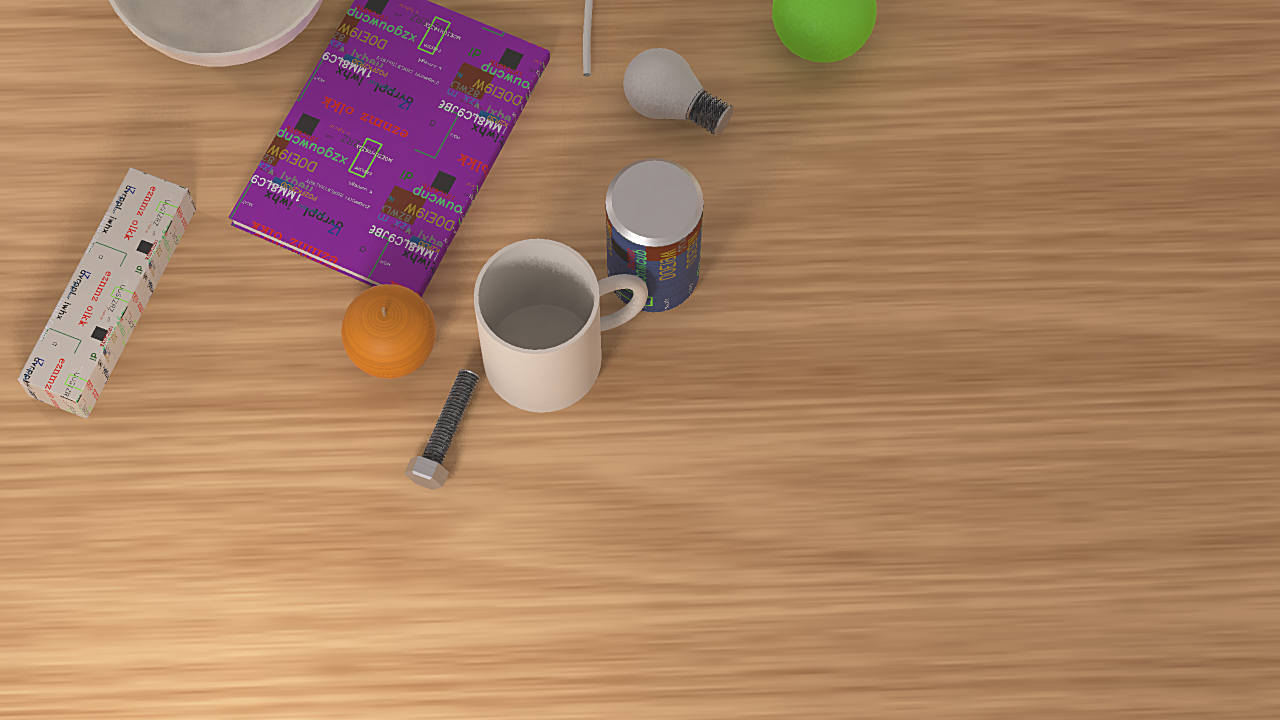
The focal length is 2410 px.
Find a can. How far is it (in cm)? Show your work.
Position in the image: (655, 231)
Opposite edges: (606, 235), (701, 235)
Size in pixels = 701 - 606 = 95 px
Real size ≈ 6.4 cm
Depth = focal length * real size / size in pixels = 2410 * 6.4 / 95 = 162.4 cm
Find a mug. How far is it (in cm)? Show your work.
Position in the image: (545, 314)
Opposite edges: (478, 278), (601, 358)
Size in pixels = sqrt((601 - 478)^2 + (358 - 278)^2) = 147 px
Real size ≈ 10.5 cm
Depth = focal length * real size / size in pixels = 2410 * 10.5 / 147 = 172.1 cm
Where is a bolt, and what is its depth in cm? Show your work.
Position in the image: (443, 434)
Opposite edges: (420, 485), (475, 374)
Size in pixels = sqrt((475 - 420)^2 + (485 - 374)^2) = 124 px
Real size ≈ 9.0 cm
Depth = focal length * real size / size in pixels = 2410 * 9.0 / 124 = 174.9 cm
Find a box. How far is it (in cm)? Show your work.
Position in the image: (107, 293)
Opposite edges: (49, 403), (165, 180)
Size in pixels = sqrt((165 - 49)^2 + (403 - 180)^2) = 251 px
Real size ≈ 18.0 cm
Depth = focal length * real size / size in pixels = 2410 * 18.0 / 251 = 172.8 cm
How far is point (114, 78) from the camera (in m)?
1.794
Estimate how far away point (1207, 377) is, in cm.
170.7
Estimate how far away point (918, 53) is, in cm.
180.3
